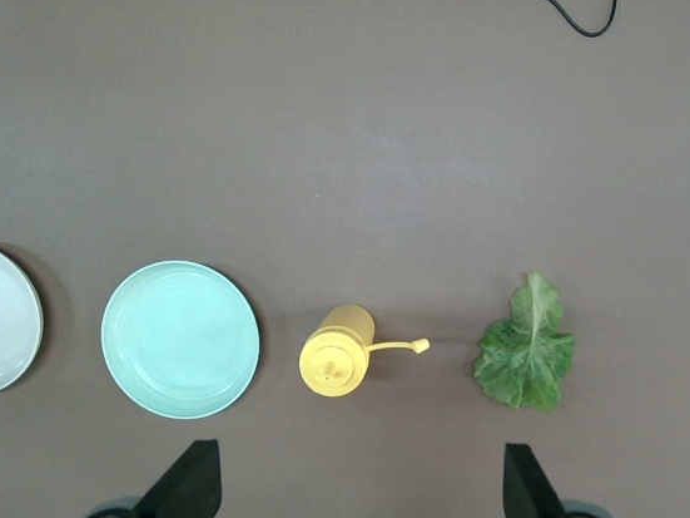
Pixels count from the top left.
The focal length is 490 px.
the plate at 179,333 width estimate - 7.7 inches
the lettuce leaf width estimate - 4.3 inches
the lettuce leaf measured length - 6.3 inches
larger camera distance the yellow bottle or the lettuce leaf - the lettuce leaf
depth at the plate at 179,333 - 24.0 inches
